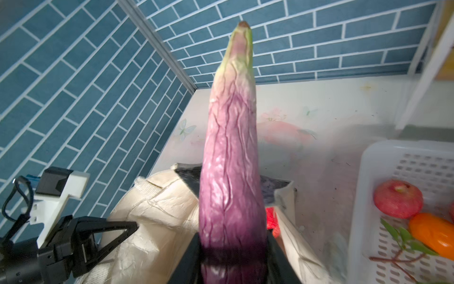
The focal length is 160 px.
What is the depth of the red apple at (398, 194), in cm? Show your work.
Actual size ≈ 5.7 cm
Edges: (393, 216), (402, 181)
Apparent size = √((402 - 393)² + (216 - 181)²) = 36 px
Distance = focal length · actual size / apparent size = 160 · 5.7 / 36 = 25.3 cm
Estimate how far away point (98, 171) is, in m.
0.548
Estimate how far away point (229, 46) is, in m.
0.096
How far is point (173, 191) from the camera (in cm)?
25.3
